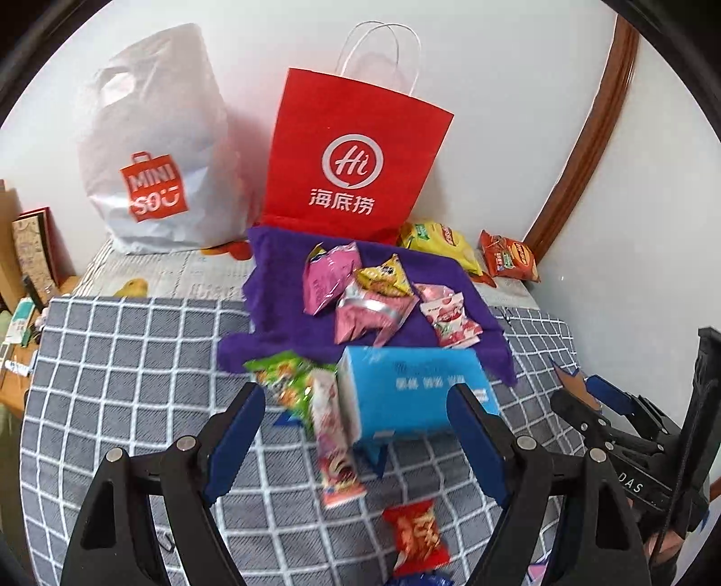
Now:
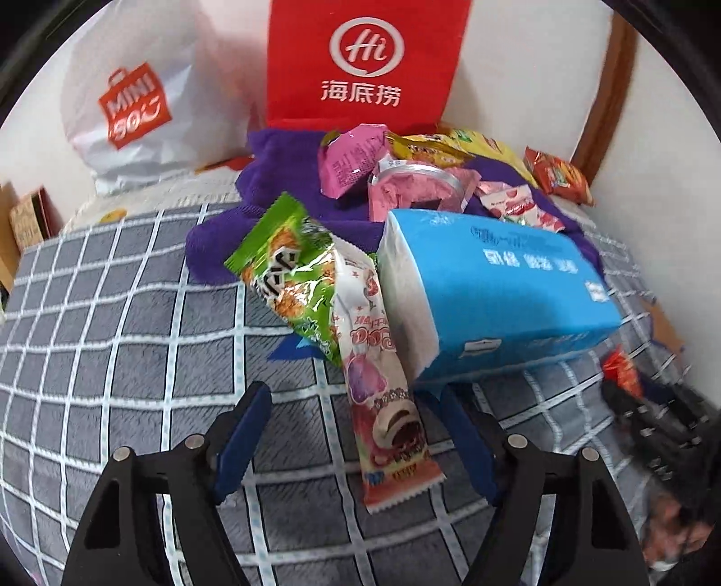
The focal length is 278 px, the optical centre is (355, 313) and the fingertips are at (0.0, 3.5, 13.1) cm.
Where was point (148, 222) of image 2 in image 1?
[175, 309]
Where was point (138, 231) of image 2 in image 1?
[168, 315]
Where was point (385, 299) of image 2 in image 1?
[339, 398]
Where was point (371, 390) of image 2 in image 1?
[329, 449]
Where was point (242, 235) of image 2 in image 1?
[259, 356]
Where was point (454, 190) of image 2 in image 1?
[393, 320]
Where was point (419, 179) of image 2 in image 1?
[370, 313]
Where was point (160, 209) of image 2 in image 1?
[183, 297]
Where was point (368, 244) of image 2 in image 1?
[332, 359]
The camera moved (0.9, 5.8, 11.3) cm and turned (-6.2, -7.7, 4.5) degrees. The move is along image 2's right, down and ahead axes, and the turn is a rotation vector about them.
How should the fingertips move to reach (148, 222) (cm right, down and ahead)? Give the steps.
Match in image 1: (175, 309)
Lens distortion: too large to triangulate
Estimated depth ≈ 18.1 cm
Right of the camera ≈ -18.1 cm
Down from the camera ≈ -7.9 cm
Offset = (right, down, depth) − fingertips = (-18.1, -7.9, 18.1) − (0.0, 3.5, 13.1) = (-18.1, -11.4, 5.0) cm
Between the fingers? no
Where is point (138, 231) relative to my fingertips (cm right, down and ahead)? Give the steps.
Match in image 1: (168, 315)
Lens distortion: too large to triangulate
Estimated depth ≈ 17.6 cm
Right of the camera ≈ -18.7 cm
Down from the camera ≈ -7.1 cm
Offset = (right, down, depth) − fingertips = (-18.7, -7.1, 17.6) − (0.0, 3.5, 13.1) = (-18.7, -10.6, 4.5) cm
Between the fingers? no
